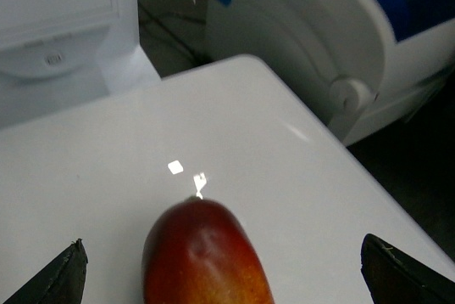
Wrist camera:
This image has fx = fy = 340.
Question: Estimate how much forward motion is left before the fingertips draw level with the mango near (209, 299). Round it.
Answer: 0.02 meters.

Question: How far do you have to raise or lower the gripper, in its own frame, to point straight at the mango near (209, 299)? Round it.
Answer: 0.05 meters down.

